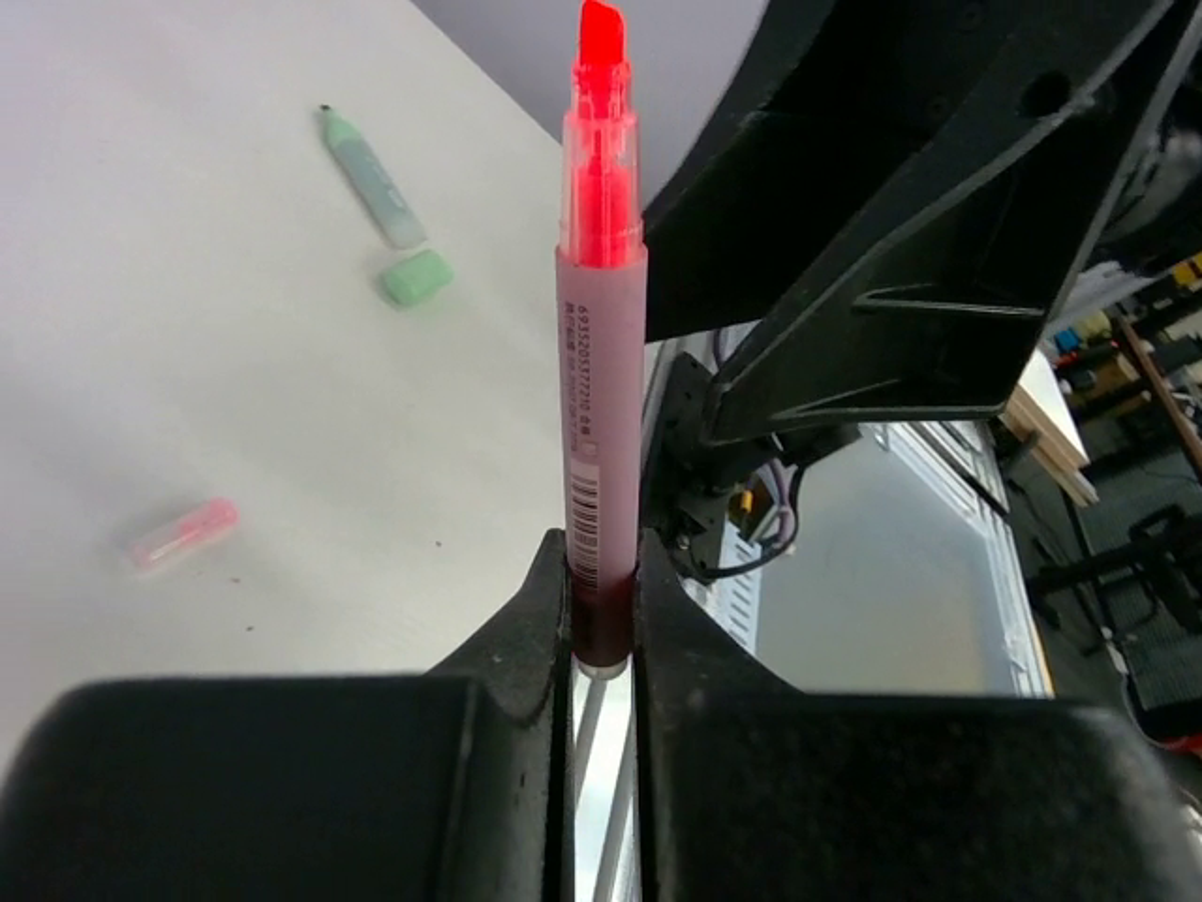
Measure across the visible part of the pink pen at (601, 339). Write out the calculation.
Real size ≈ 1.0 cm
Edge pixels: (560, 339), (643, 339)
Size in the image = 643 − 560 = 83 px
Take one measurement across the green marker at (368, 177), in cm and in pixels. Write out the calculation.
Real size ≈ 10.6 cm
Edge pixels: (322, 105), (414, 247)
Size in the image = √((414 − 322)² + (247 − 105)²) = 169 px
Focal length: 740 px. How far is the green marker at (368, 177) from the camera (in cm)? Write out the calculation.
Depth = focal length × real size / size in the image = 740 × 10.6 / 169 = 46.4 cm
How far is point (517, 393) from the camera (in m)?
0.455
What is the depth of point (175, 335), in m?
0.322
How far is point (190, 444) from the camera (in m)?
0.304
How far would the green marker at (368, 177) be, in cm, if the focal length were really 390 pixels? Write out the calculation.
Depth = focal length × real size / size in the image = 390 × 10.6 / 169 = 24.5 cm
